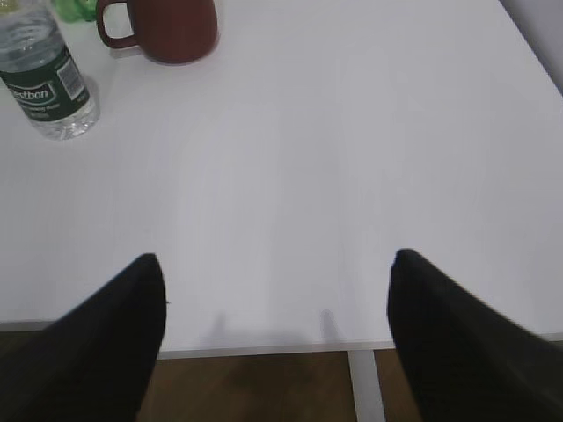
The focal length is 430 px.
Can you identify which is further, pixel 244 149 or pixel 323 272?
pixel 244 149

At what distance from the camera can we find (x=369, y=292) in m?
0.297

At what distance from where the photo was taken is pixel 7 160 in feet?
1.258

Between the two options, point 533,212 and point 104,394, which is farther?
point 533,212

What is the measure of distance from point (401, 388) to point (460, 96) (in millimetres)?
265

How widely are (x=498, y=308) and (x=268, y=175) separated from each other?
0.193 m

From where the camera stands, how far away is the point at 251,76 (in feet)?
1.416

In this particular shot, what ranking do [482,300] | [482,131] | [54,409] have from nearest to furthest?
[54,409]
[482,300]
[482,131]

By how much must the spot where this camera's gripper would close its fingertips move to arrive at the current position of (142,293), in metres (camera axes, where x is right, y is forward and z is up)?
(-0.032, -0.018, 0.002)

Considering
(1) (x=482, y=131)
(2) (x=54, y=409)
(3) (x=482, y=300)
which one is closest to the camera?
(2) (x=54, y=409)

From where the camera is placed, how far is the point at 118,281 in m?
0.100

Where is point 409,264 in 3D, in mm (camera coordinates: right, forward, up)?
(31, 107, -17)

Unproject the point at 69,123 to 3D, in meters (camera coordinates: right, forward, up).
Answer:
(-0.187, 0.380, 0.063)

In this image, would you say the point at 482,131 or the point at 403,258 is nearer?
the point at 403,258

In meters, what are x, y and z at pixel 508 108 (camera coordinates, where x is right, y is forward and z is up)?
(0.202, 0.389, 0.077)

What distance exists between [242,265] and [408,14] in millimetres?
343

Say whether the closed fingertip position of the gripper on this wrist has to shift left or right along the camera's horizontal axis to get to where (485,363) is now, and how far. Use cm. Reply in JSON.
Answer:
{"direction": "right", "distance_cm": 3.3}

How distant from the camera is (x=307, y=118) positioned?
15.55 inches

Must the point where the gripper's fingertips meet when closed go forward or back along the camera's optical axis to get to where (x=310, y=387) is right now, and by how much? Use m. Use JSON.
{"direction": "forward", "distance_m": 0.148}

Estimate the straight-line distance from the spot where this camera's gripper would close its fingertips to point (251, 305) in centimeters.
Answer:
18.3

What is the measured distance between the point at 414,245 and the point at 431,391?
231mm

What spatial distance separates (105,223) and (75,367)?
0.287 m

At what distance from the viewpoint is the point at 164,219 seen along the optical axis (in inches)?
13.35

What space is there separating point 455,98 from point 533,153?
8.3 centimetres

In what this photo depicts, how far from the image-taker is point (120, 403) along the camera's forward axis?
9.2 centimetres

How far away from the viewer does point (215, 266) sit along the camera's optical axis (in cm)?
31.4

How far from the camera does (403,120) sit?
388 mm
